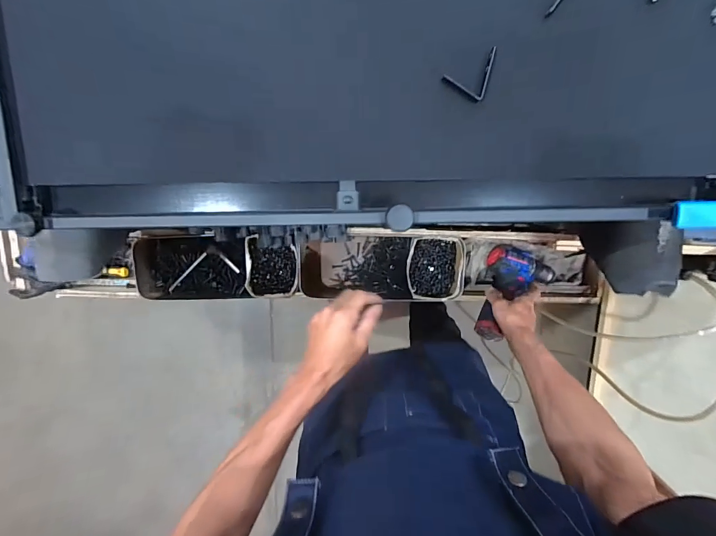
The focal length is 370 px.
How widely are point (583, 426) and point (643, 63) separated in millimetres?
436

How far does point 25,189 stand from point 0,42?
0.17 meters

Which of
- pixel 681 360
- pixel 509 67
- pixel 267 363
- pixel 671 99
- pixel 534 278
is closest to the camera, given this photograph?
pixel 671 99

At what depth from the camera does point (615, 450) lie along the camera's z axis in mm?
388

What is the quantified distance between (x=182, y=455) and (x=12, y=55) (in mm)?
1683

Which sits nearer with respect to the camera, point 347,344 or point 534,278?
point 347,344

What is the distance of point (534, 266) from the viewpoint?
0.76 m

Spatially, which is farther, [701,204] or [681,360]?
[681,360]

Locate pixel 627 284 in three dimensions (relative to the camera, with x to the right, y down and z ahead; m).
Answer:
(0.362, 0.023, 0.500)

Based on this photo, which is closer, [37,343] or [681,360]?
[681,360]

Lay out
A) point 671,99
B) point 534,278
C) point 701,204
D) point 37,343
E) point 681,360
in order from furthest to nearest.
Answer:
point 37,343 > point 681,360 > point 534,278 > point 671,99 > point 701,204

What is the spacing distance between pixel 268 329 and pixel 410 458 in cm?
111.6

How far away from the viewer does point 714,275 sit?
2.270 ft

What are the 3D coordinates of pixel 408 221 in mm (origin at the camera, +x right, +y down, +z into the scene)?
(57, -53, 419)

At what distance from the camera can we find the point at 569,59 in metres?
0.49

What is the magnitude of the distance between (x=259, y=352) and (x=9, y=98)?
3.712 feet

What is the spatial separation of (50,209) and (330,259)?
0.46 m

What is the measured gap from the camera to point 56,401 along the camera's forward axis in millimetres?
1720

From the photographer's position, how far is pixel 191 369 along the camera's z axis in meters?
1.58

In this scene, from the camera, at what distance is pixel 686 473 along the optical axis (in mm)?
938

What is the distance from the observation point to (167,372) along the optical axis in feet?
5.36

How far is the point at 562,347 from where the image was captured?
4.531ft

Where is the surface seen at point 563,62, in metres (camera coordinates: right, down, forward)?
(0.272, -0.273, 0.494)
